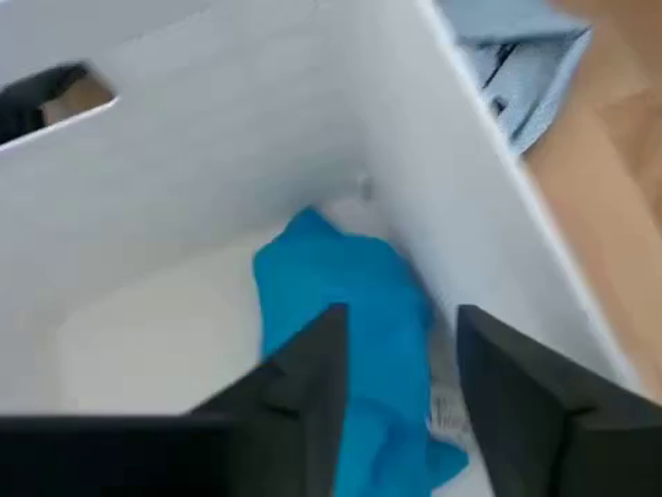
Query: Pixel 454,206 is how far from the camera, in cm? Round it. Digits only.
Result: 16
Query: Tell me which of pixel 177,145 and the pale grey-blue garment at 517,62 is more distant from the lens.
Result: pale grey-blue garment at 517,62
Query: Less than 10 cm from the camera: is that where pixel 79,261 is?
Result: no
Query: how far is it the pale grey-blue garment at 517,62 to pixel 79,261
Report lengths in cm. Round it. Digits only.
Result: 34
